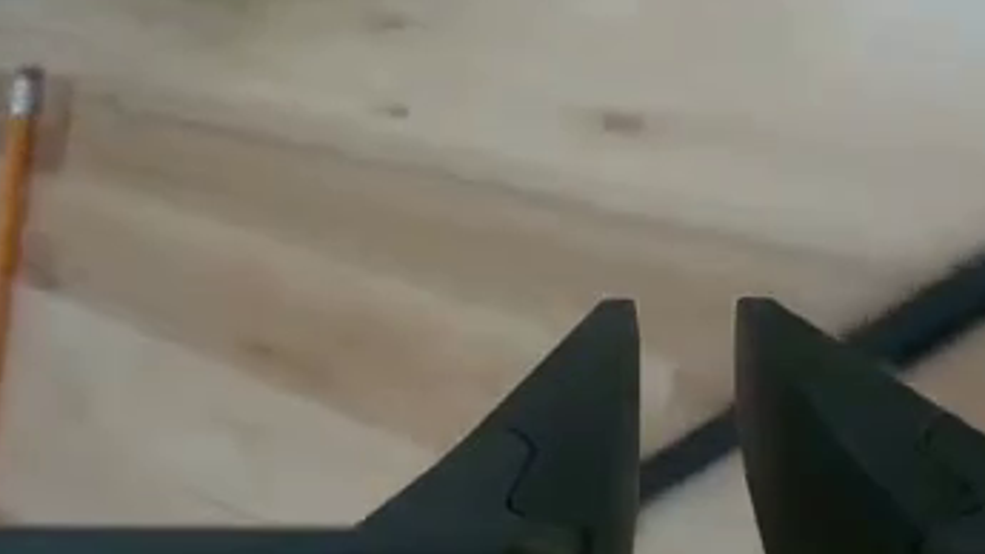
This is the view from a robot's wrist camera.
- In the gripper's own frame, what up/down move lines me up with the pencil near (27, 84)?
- 4.0 cm down
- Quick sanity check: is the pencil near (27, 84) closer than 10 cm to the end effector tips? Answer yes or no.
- no
